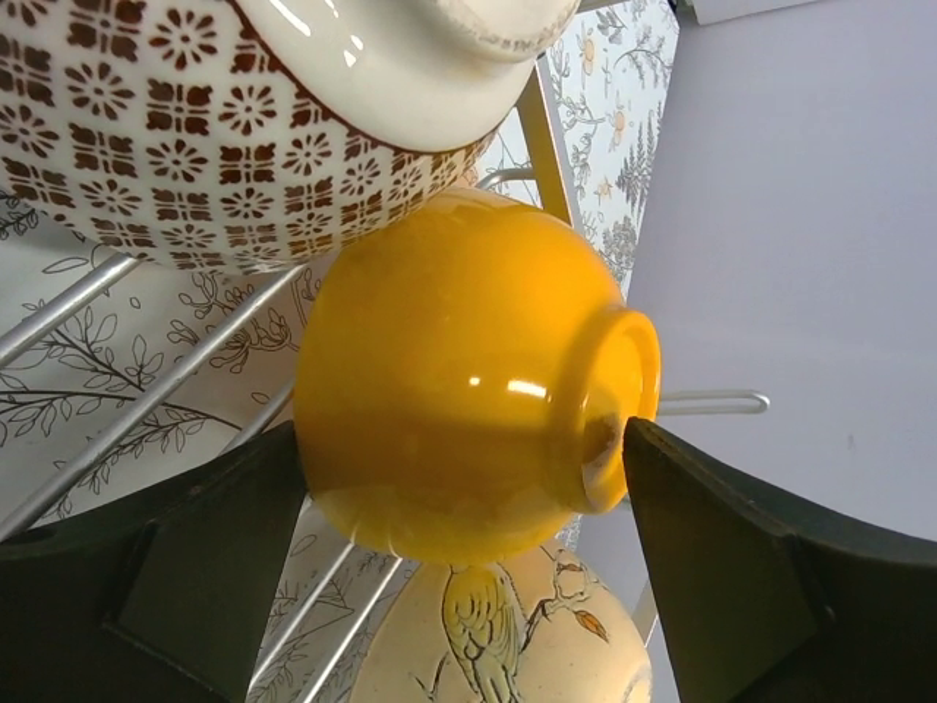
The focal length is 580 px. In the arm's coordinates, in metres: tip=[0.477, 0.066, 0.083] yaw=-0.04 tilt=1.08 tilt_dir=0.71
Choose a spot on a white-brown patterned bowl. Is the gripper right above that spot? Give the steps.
White-brown patterned bowl: at (167, 125)
Spot straight below the gripper: (463, 431)
Error right in the picture: about -0.076 m
Error up in the picture: about 0.064 m
Picture right, in the arm's axes = (cos(yaw), sin(yaw)) = (cos(-0.04), sin(-0.04)) = (0.999, -0.040)
Picture up, in the arm's axes = (-sin(yaw), cos(yaw)) = (0.040, 0.999)
Move = error right * picture right + error up * picture up = -0.076 * (0.999, -0.040) + 0.064 * (0.040, 0.999) = (-0.073, 0.067) m
Goal = tip + move = (0.477, 0.066) + (-0.073, 0.067) = (0.404, 0.133) m
Distance to move = sqrt((-0.073)^2 + 0.067^2) = 0.099 m
Lined up (within 0.02 m)? 0.099 >= 0.02, so no
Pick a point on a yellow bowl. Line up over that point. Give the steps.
Yellow bowl: at (476, 358)
Spot straight below the gripper: (463, 431)
Error right in the picture: about -0.019 m (measured in the arm's xy plane; from this camera angle, the point appears right of the landing spot)
Error up in the picture: about 0.025 m
Picture right, in the arm's axes = (cos(yaw), sin(yaw)) = (cos(-0.04), sin(-0.04)) = (0.999, -0.040)
Picture up, in the arm's axes = (-sin(yaw), cos(yaw)) = (0.040, 0.999)
Move = error right * picture right + error up * picture up = -0.019 * (0.999, -0.040) + 0.025 * (0.040, 0.999) = (-0.018, 0.026) m
Goal = tip + move = (0.477, 0.066) + (-0.018, 0.026) = (0.459, 0.092) m
Distance to move = sqrt((-0.018)^2 + 0.026^2) = 0.032 m
Lined up before the move (within 0.02 m)? 0.032 >= 0.02, so no
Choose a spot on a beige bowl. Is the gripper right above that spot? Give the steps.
Beige bowl: at (529, 629)
Spot straight below the gripper: (463, 431)
Error right in the picture: about 0.017 m
Error up in the picture: about -0.064 m
Picture right, in the arm's axes = (cos(yaw), sin(yaw)) = (cos(-0.04), sin(-0.04)) = (0.999, -0.040)
Picture up, in the arm's axes = (-sin(yaw), cos(yaw)) = (0.040, 0.999)
Move = error right * picture right + error up * picture up = 0.017 * (0.999, -0.040) + (-0.064) * (0.040, 0.999) = (0.014, -0.065) m
Goal = tip + move = (0.477, 0.066) + (0.014, -0.065) = (0.491, 0.001) m
Distance to move = sqrt(0.014^2 + (-0.065)^2) = 0.066 m
Lined up (within 0.02 m)? 0.066 >= 0.02, so no
